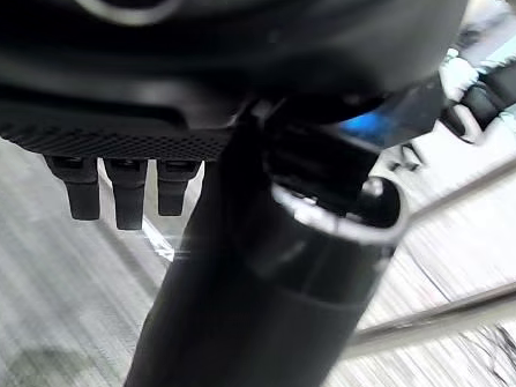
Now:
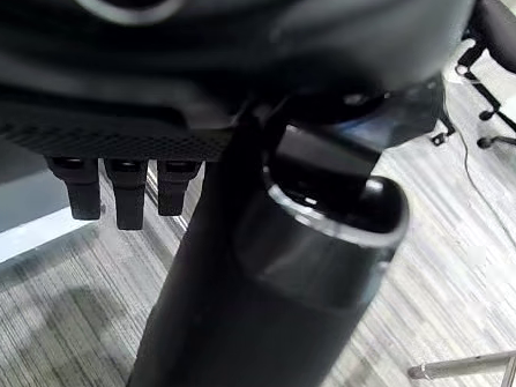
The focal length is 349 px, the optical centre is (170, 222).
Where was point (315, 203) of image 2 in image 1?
on the gripper
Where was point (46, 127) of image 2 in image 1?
on the gripper
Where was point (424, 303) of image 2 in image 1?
hidden
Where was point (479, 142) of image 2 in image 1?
hidden
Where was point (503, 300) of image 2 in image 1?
hidden
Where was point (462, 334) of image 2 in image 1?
hidden
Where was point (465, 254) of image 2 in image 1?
hidden
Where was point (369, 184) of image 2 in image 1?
on the gripper
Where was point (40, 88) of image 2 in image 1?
on the gripper
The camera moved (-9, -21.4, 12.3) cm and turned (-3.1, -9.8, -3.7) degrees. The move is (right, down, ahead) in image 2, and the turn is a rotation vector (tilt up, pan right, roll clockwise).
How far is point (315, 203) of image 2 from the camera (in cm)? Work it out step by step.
Match in image 1: it moves with the camera, so can't triangulate
Depth by eye ≈ 6.2 cm
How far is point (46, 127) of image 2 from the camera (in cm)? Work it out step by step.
Match in image 1: it moves with the camera, so can't triangulate
Depth by eye ≈ 6.6 cm
